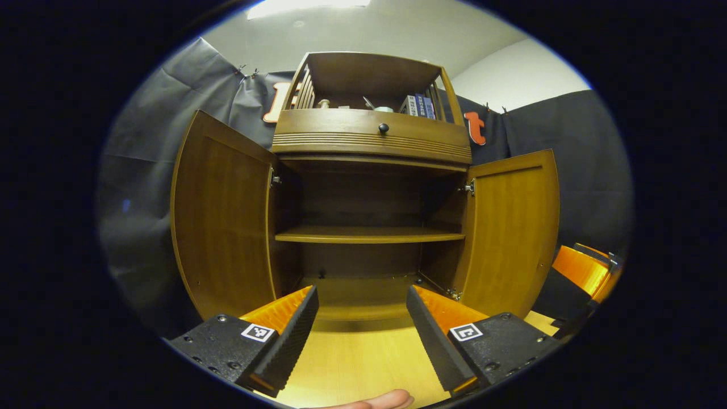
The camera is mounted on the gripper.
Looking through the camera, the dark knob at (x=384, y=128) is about 15in away.
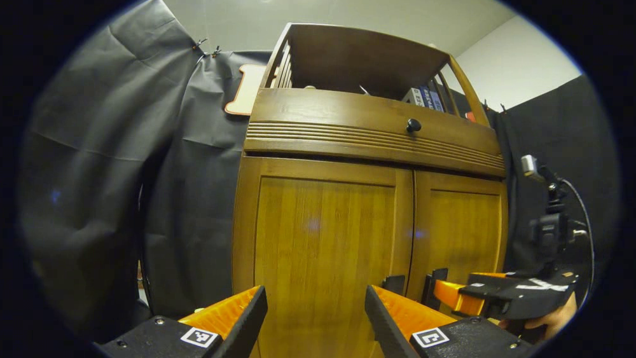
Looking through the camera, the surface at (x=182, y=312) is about 17in away.
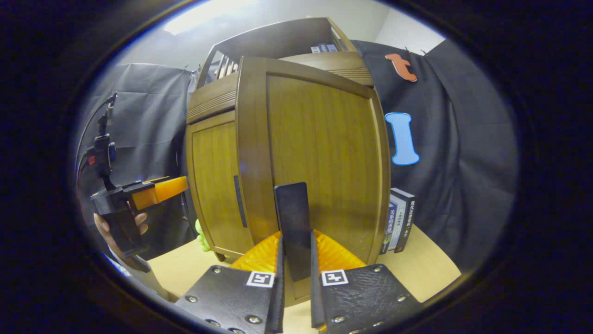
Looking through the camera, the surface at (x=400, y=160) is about 24in away.
